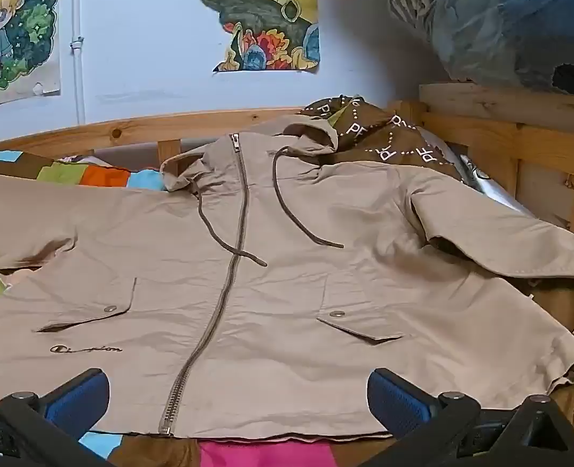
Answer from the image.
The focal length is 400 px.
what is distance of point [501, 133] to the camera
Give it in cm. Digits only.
57.3
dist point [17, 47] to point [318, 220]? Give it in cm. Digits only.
78.8
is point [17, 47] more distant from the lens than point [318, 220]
yes
